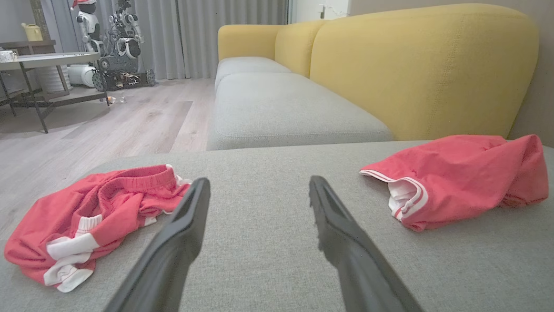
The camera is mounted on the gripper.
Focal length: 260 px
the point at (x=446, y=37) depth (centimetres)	69.1
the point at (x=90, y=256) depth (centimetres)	24.5
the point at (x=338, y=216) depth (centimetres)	8.4
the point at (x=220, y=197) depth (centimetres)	36.0
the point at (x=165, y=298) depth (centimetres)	6.0
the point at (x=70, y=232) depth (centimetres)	24.7
